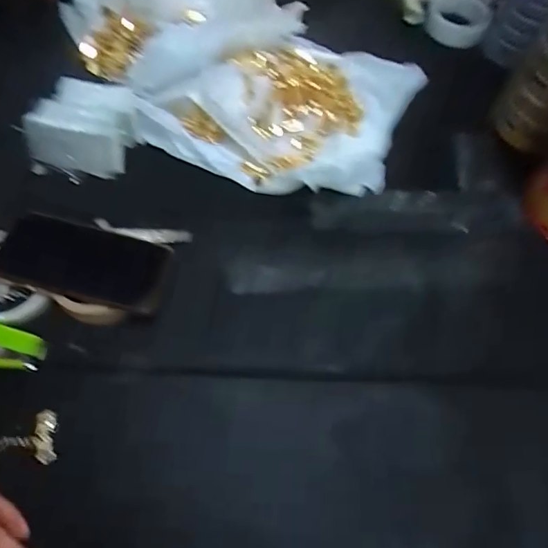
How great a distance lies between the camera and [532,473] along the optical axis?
1.485 ft

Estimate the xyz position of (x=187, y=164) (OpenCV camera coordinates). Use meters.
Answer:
(-0.106, -0.135, 0.562)

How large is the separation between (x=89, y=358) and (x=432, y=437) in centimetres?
35.0

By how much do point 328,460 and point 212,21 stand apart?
1.907 ft

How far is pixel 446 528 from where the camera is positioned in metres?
0.456

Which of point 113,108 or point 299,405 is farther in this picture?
point 113,108

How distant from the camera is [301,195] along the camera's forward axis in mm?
536

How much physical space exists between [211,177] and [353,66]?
254 millimetres

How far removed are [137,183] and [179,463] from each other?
0.322 meters

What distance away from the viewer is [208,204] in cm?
55.2

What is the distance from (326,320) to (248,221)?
0.145 m

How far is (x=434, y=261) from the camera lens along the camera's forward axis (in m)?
0.526

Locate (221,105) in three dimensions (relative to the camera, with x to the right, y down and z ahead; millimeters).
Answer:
(-63, -204, 554)

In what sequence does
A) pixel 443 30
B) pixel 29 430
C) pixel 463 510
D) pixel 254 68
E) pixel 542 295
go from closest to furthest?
pixel 29 430 → pixel 463 510 → pixel 542 295 → pixel 254 68 → pixel 443 30

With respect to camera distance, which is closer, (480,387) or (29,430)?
(29,430)

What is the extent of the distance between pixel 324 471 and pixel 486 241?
0.316 meters

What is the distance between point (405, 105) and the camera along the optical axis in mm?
582

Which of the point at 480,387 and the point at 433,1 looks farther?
the point at 433,1

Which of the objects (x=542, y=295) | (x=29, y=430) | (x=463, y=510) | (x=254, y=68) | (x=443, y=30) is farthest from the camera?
(x=443, y=30)

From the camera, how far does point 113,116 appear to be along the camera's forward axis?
543 millimetres

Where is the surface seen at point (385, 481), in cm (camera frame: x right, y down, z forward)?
(11.1, 20.7, 46.1)

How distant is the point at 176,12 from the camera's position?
2.005 feet

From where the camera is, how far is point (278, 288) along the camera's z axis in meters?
0.506
